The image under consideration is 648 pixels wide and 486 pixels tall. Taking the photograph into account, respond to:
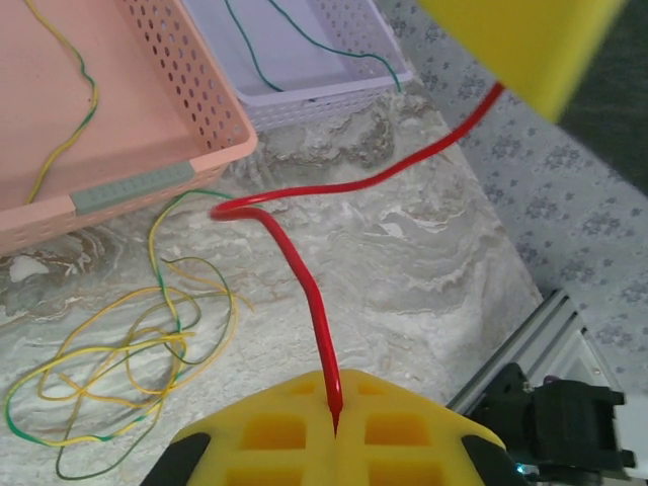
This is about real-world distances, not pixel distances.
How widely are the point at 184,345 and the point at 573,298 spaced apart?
24.38 inches

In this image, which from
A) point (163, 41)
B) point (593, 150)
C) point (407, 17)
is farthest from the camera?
point (407, 17)

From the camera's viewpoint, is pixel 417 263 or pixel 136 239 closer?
pixel 136 239

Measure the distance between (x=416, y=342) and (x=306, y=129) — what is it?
0.911 feet

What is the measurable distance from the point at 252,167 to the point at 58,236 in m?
0.185

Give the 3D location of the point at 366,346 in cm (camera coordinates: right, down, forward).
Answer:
(3.8, 10.6, 41.0)

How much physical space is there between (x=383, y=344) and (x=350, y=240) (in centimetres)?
11.9

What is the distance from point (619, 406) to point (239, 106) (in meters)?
0.411

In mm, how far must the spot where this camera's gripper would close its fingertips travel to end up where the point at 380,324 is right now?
345

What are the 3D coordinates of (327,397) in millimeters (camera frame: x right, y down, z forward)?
(0, 29, 75)

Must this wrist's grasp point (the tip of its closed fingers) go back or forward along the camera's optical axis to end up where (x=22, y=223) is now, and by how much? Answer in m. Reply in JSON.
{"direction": "forward", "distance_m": 0.123}

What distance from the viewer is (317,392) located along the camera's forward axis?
0.258ft

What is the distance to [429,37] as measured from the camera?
684 millimetres

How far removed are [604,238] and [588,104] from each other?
64.8cm

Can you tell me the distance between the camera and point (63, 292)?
0.937 feet

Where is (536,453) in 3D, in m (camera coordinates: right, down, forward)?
(0.192, 0.194, 0.365)

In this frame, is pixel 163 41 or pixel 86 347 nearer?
pixel 86 347

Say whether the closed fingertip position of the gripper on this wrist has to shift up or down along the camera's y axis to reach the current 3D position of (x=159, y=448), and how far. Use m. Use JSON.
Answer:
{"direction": "down", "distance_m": 0.113}

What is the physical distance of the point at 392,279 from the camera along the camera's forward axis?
461 mm

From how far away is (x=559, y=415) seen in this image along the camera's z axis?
0.353 meters

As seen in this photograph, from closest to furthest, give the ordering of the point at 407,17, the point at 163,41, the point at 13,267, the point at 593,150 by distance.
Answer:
the point at 593,150 → the point at 13,267 → the point at 163,41 → the point at 407,17

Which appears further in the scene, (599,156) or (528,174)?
(528,174)

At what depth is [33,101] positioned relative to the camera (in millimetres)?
315

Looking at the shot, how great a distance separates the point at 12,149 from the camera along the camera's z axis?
0.296m

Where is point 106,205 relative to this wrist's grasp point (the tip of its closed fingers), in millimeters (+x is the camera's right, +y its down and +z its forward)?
(-142, -59, 157)

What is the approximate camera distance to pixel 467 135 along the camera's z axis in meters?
0.695

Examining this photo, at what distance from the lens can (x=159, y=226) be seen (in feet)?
1.112
